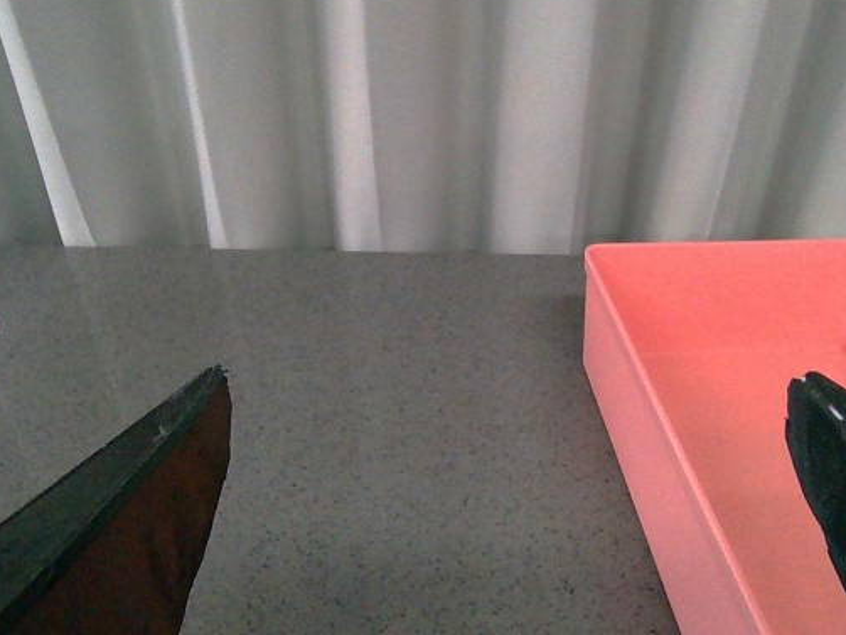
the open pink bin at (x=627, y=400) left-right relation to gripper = right
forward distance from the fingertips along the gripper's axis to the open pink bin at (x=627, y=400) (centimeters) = 24
